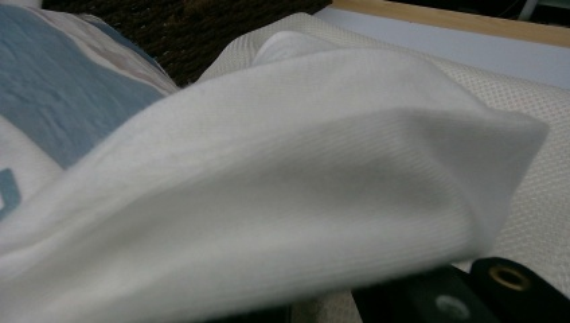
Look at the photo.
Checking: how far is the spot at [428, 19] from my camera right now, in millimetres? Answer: Measured from the camera, the spot at [428, 19] is 331 mm away.
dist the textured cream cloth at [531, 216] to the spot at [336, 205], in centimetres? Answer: The vector from the textured cream cloth at [531, 216] to the spot at [336, 205] has a length of 14 cm.
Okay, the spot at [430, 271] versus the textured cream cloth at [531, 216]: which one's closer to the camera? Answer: Between the spot at [430, 271] and the textured cream cloth at [531, 216], the one closer to the camera is the spot at [430, 271].
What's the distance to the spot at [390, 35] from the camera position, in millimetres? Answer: The distance from the camera to the spot at [390, 35] is 314 mm.
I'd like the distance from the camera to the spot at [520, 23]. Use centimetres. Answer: The range from the camera to the spot at [520, 23] is 30 cm.
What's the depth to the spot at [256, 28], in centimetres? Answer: In this image, the depth of the spot at [256, 28] is roughly 30 cm.
